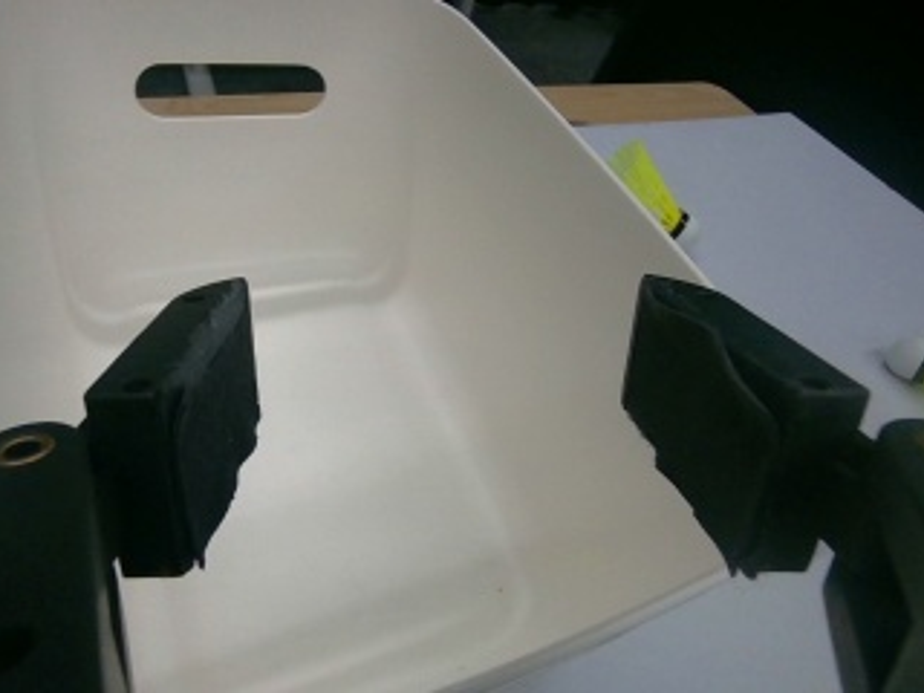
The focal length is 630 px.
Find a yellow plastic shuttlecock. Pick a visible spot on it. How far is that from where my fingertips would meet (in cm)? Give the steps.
Where the fingertips would meet: at (426, 319), depth ≈ 10.8 cm
Yellow plastic shuttlecock: at (639, 163), depth ≈ 40.8 cm
Ahead = object depth − fingertip depth = 40.8 − 10.8 = 30.0 cm
Right of the fingertips ≈ 15.3 cm
Down from the fingertips ≈ -11.5 cm
Straight-line distance = √(ahead² + right² + down²) = √(30.0² + 15.3² + (-11.5)²) = 35.6 cm
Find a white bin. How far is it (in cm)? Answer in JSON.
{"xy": [460, 532], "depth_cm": 26.8}
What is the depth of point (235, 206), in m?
0.32
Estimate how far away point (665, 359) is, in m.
0.10
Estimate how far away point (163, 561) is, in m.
0.08
